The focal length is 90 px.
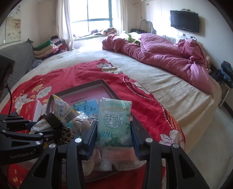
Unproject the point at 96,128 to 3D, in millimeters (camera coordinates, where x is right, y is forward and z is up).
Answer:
(-24, 102, -40)

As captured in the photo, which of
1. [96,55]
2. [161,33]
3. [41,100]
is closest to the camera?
[41,100]

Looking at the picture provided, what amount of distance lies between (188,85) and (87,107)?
496 mm

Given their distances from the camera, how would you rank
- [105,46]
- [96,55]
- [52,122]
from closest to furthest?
[52,122], [96,55], [105,46]

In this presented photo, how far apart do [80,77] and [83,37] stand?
9.243 feet

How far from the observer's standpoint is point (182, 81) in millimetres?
407

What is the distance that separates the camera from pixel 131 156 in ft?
0.377

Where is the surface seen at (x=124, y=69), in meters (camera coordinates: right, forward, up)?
(0.047, 0.537, 0.155)

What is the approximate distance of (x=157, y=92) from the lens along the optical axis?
1.094 ft

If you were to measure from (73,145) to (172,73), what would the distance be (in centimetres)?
60.2

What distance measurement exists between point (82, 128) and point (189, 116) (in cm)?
30.7

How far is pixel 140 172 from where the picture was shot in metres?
0.124

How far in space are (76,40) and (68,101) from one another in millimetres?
2836

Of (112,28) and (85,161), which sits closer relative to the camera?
(85,161)

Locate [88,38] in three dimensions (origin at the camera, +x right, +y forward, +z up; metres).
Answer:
(-0.863, 2.410, 1.778)

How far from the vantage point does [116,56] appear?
0.777 meters

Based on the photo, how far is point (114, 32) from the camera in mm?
2580

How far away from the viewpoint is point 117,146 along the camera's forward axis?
0.086 meters

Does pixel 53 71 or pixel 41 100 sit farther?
pixel 53 71

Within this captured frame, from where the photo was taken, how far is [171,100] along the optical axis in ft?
0.974

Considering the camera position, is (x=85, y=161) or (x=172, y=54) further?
(x=172, y=54)

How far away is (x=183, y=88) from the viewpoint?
0.356m

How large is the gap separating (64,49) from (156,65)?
2360mm
